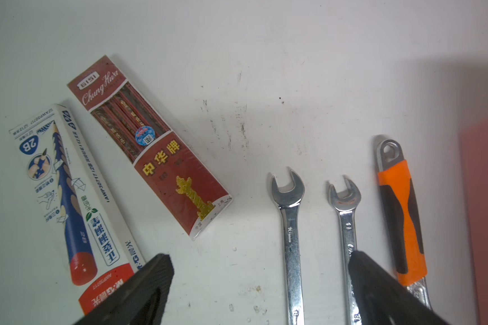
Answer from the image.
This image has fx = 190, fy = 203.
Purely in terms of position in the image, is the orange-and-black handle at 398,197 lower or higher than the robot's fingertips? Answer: higher
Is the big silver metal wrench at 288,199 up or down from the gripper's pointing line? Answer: down
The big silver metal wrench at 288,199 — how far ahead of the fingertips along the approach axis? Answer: about 0.082 m
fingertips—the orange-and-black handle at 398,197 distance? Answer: about 0.147 m
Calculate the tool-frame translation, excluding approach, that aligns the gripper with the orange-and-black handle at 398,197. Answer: 0.124 m right; 0.022 m down
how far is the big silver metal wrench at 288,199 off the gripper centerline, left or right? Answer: 0.025 m right
